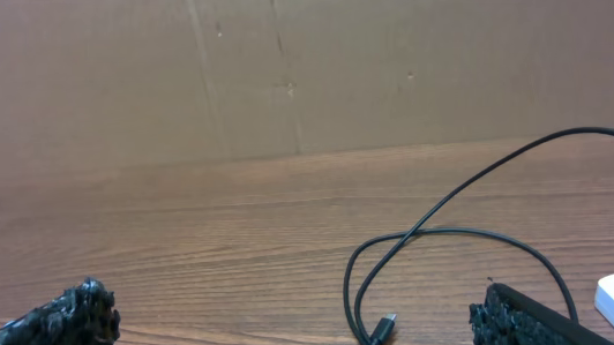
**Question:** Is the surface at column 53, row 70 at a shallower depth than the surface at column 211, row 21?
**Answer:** No

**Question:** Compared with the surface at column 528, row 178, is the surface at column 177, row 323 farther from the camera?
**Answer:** No

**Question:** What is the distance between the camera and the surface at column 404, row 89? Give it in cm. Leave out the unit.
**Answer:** 58.3

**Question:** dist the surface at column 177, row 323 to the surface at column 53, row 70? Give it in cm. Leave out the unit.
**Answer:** 60.1

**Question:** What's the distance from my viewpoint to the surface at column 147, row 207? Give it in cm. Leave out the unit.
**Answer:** 58.6

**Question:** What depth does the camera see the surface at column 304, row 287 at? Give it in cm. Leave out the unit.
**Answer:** 36.8

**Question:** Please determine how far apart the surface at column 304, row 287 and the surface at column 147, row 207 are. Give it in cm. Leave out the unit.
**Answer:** 33.6

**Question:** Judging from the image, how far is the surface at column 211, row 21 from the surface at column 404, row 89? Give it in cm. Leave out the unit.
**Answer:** 32.8

